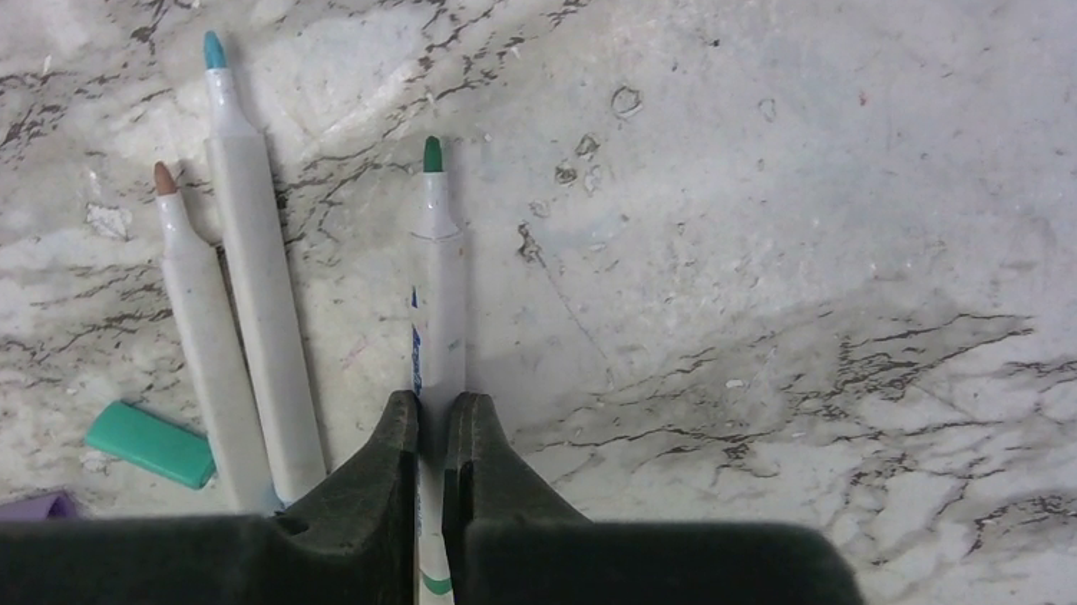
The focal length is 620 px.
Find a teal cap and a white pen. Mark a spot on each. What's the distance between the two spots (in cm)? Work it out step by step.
Teal cap: pixel (128, 433), depth ≈ 15.6 cm
White pen: pixel (238, 159), depth ≈ 13.2 cm
Difference across the image ≈ 7.3 cm
Depth difference = 15.6 − 13.2 = 2.4 cm
Total distance = √(difference across the image² + depth difference²) = √(7.3² + 2.4²) = 7.7 cm
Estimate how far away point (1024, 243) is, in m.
0.128
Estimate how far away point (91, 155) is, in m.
0.141
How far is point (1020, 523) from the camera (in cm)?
14.8
